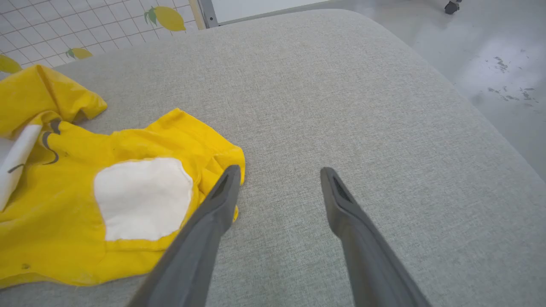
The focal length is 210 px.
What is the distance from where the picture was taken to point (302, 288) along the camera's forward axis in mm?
137

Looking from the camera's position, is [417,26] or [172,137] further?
[417,26]

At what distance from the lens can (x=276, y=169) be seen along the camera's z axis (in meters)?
0.186

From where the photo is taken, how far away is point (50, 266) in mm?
123

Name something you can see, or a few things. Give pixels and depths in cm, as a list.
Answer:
- garment [42, 212]: 12.4 cm

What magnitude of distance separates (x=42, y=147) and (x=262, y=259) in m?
0.216

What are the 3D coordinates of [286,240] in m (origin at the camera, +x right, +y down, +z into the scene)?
(0.010, 0.065, 0.154)

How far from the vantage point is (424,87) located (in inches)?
9.79

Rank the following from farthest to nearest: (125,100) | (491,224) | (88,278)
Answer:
(125,100) → (491,224) → (88,278)

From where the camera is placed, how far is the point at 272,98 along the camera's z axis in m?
0.230

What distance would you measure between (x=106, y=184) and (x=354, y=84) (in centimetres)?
25.7

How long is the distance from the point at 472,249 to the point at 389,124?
12.4cm

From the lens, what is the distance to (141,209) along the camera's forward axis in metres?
0.145

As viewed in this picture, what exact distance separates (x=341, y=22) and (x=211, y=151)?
1.018 ft

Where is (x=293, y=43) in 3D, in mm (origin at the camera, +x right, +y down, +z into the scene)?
(28, -153, 294)

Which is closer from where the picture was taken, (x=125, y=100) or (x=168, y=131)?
(x=168, y=131)

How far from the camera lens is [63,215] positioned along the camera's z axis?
131 millimetres

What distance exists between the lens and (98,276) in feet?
0.421
